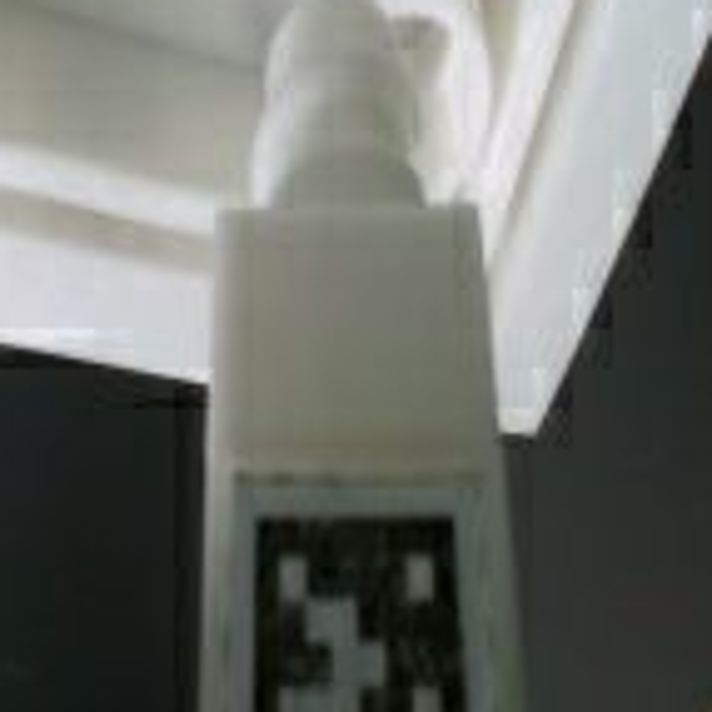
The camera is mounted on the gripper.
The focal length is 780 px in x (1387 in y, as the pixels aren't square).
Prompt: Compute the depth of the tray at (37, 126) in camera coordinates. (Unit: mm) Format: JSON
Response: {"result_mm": 165}

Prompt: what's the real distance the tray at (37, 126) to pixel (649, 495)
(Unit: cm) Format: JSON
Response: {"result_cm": 21.3}

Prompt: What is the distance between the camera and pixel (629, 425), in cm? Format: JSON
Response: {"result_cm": 26.2}

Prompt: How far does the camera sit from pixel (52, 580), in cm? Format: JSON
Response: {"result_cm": 28.3}

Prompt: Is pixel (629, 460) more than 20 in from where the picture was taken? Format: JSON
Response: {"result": false}

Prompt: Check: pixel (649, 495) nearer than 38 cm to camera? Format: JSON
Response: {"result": true}

